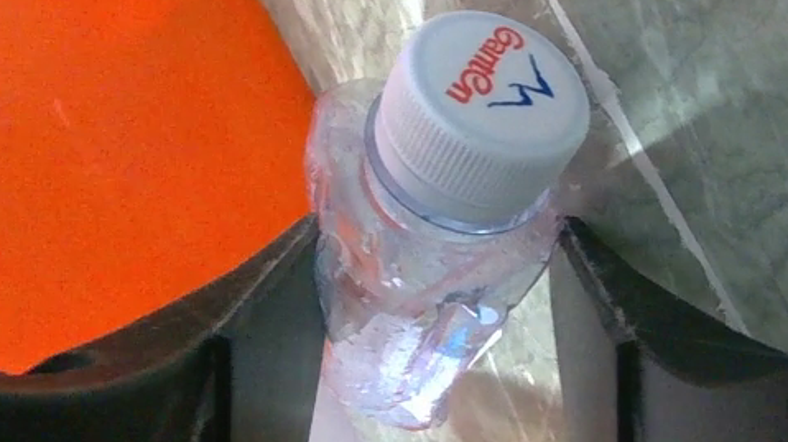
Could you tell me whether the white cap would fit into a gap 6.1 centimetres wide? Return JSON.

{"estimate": true}

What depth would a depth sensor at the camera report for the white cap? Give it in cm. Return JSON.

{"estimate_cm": 10.8}

